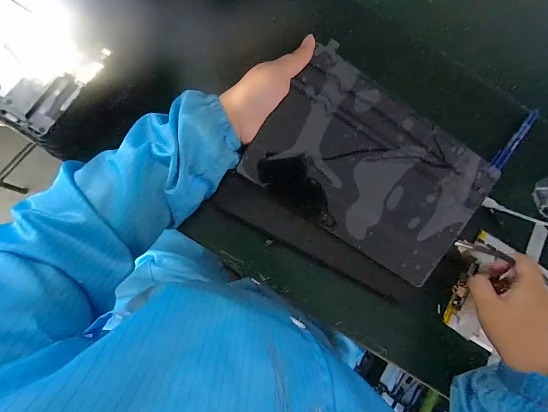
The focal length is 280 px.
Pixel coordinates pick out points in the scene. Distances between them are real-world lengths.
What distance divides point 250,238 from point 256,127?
11.9 cm

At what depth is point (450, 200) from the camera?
29.4 centimetres

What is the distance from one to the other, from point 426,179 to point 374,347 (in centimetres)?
19.5

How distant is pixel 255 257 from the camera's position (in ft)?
1.012

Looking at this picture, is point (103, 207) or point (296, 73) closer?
point (103, 207)

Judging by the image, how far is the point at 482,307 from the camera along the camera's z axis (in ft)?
0.951

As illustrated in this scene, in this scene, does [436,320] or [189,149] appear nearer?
[189,149]

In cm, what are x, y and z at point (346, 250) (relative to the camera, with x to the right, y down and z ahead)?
(8.1, 5.0, 30.6)

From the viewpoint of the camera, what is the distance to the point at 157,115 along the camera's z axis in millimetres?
262

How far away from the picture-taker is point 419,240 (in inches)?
11.73

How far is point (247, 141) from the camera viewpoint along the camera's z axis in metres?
0.281

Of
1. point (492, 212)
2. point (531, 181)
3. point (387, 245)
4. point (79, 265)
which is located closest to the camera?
point (79, 265)

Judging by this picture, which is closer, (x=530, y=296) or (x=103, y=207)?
(x=103, y=207)

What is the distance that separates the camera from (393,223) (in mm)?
295

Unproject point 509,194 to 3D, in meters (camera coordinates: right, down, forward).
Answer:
(0.353, -0.017, 0.413)

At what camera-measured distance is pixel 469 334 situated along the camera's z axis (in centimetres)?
32.8

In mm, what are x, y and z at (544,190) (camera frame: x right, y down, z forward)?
(362, -20, 369)

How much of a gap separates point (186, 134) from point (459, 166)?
0.276 metres

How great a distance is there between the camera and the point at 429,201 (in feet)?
0.961

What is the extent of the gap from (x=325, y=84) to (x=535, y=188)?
1.118 ft

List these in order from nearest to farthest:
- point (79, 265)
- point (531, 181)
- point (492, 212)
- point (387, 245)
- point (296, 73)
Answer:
point (79, 265)
point (296, 73)
point (387, 245)
point (492, 212)
point (531, 181)

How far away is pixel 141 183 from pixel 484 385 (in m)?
0.389

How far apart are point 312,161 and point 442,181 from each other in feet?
0.457
